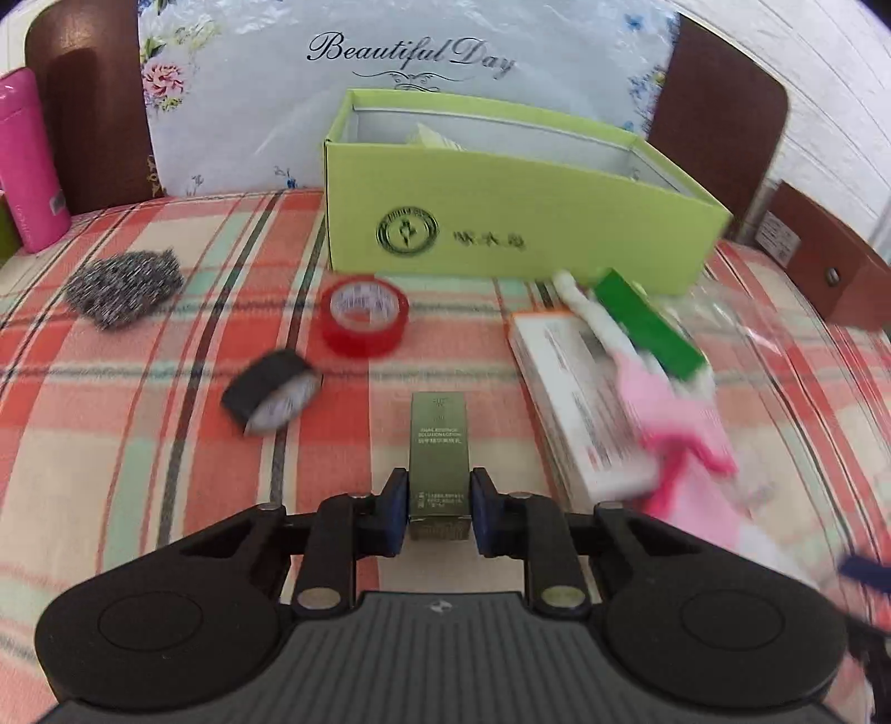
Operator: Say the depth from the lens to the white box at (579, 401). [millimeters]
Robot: 182
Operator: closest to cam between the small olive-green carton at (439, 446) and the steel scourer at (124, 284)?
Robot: small olive-green carton
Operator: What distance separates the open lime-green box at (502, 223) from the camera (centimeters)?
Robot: 23.4
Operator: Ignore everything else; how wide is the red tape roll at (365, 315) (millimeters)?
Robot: 46
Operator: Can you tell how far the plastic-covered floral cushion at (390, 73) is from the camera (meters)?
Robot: 0.276
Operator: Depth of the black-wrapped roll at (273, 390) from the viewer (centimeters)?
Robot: 16.3
